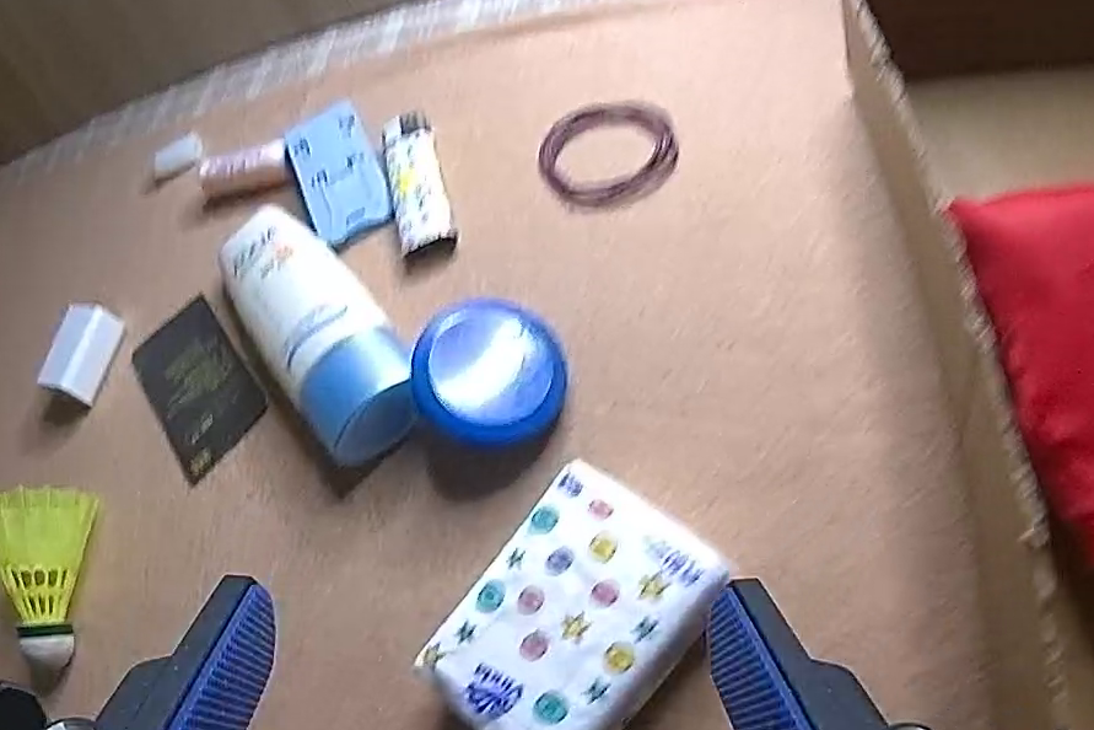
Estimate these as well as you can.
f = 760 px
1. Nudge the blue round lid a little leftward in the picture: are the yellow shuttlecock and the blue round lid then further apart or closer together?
closer together
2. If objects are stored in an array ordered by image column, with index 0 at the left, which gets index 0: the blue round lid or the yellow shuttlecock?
the yellow shuttlecock
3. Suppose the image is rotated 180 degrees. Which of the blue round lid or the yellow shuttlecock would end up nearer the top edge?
the yellow shuttlecock
